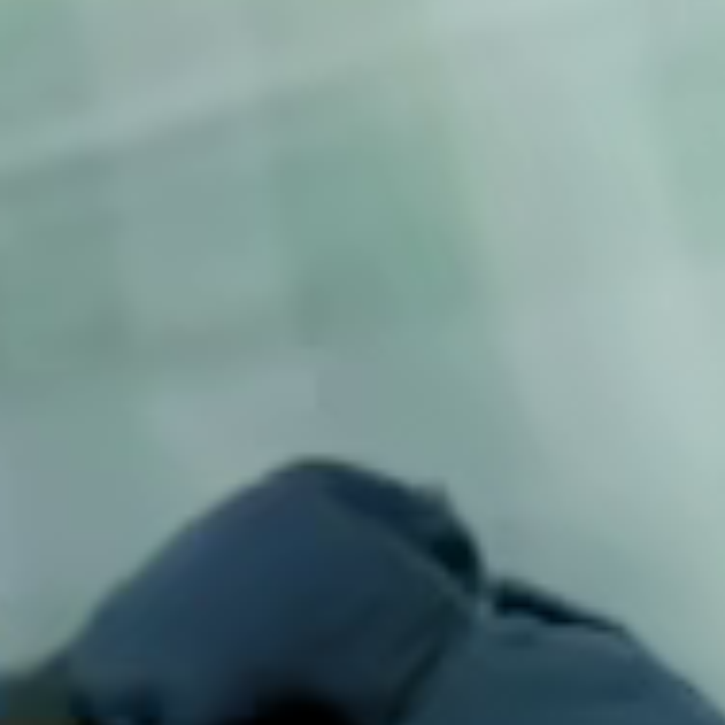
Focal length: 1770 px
Please tell me the depth of the surface at (x=489, y=3) as seen from the camera. [metres] Round it. Use a full sentence.
Answer: From the lens, the surface at (x=489, y=3) is about 0.36 m away.
Depth of the surface at (x=34, y=636) from the viewer in metres? Round it. Use a full sentence.
Answer: The surface at (x=34, y=636) is at a depth of 0.40 m.
What depth does the camera see the surface at (x=721, y=404) at in metres? Round it. Use a full sentence.
Answer: From the viewpoint of this photo, the surface at (x=721, y=404) is 0.35 m away.
Is the surface at (x=219, y=312) more distant from the camera than 0.8 m? Answer yes or no.
Answer: No
Work out how far the surface at (x=489, y=3) is from the surface at (x=721, y=404). [metres] Round it. Use a full sentence.
Answer: Taking depth into account, the surface at (x=489, y=3) and the surface at (x=721, y=404) are 0.09 m apart.
Say how far the surface at (x=57, y=65) is from the surface at (x=659, y=628). [metres] Round it. Use a full sentence.
Answer: The real-world distance between the surface at (x=57, y=65) and the surface at (x=659, y=628) is approximately 0.18 m.
In this picture, how far from the camera is the surface at (x=636, y=451) in metres? Round it. Use a full sentence.
Answer: In camera coordinates, the surface at (x=636, y=451) has a depth of 0.36 m.
